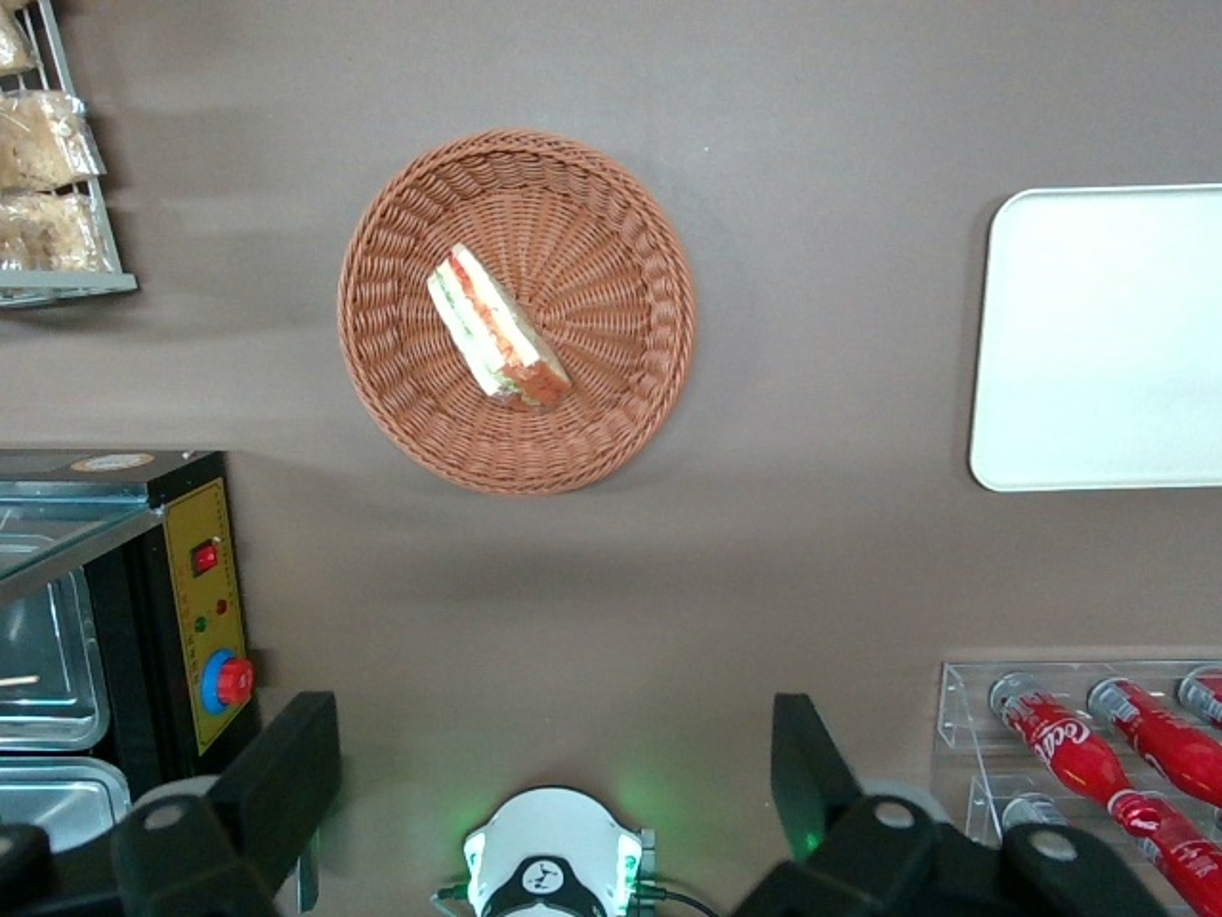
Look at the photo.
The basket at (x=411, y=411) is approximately 29.2 cm in width.
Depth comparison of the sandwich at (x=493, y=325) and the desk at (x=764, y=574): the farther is the desk.
